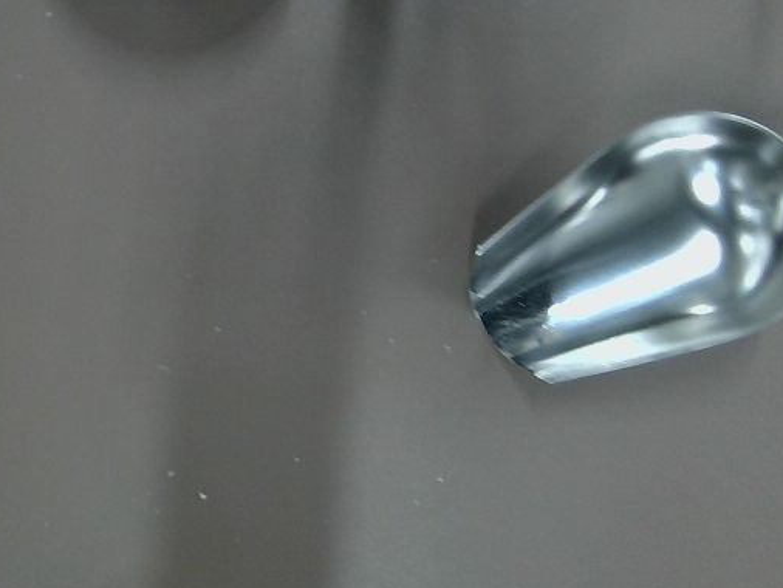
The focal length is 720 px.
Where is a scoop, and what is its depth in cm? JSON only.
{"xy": [661, 251], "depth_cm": 32.0}
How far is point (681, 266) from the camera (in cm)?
31.9
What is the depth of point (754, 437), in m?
0.332
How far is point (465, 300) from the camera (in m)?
0.349
